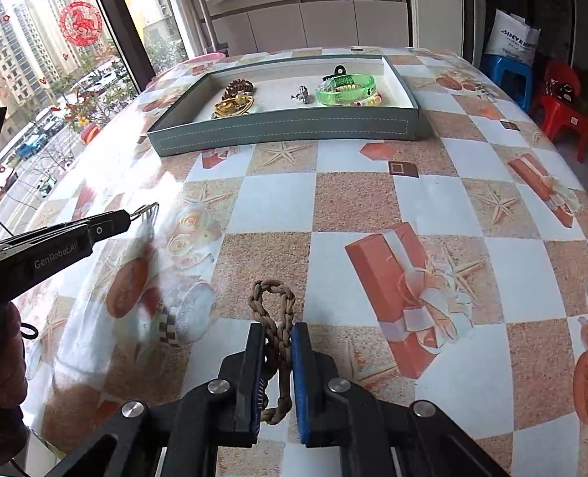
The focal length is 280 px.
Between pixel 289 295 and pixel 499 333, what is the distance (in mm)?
129

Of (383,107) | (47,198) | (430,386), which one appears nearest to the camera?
(430,386)

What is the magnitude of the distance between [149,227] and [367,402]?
0.223 m

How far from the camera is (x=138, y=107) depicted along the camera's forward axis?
437 mm

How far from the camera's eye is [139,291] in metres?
0.182

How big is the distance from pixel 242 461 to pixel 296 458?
0.028 meters

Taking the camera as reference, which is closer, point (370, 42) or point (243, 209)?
point (243, 209)

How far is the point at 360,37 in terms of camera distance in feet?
4.049

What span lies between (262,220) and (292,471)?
6.54 inches

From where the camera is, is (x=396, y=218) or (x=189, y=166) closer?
(x=396, y=218)

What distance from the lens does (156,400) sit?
13.0 centimetres

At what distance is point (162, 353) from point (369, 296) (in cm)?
13.1

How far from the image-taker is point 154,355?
149mm

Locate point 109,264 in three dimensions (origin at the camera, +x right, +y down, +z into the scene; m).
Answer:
(-0.159, 0.020, 0.204)

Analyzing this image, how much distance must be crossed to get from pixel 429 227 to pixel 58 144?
115.5 centimetres

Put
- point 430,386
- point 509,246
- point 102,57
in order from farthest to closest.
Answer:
point 102,57, point 509,246, point 430,386

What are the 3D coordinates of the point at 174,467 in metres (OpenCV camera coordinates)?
(-0.024, 0.048, 0.040)

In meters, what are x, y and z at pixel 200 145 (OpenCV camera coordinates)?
(-0.100, -0.104, 0.284)

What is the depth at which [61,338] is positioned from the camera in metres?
0.163

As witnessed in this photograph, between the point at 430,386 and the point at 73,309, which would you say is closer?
the point at 430,386

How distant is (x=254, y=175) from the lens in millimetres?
244

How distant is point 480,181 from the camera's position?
8.08 inches

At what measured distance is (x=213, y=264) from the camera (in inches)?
7.38
